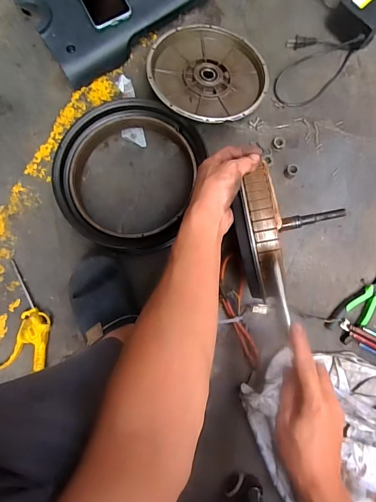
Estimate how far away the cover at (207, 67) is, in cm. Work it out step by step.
Edges: (146, 73), (268, 73)
True span ≈ 22.5 cm
Apparent span = 268 - 146 = 122 px
Focal length ≈ 350 px
Depth = focal length · true span / apparent span = 350 · 22.5 / 122 = 64.5 cm
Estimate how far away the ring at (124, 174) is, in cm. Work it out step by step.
Edges: (53, 157), (207, 157)
True span ≈ 27.8 cm
Apparent span = 207 - 53 = 154 px
Depth = focal length · true span / apparent span = 350 · 27.8 / 154 = 63.2 cm
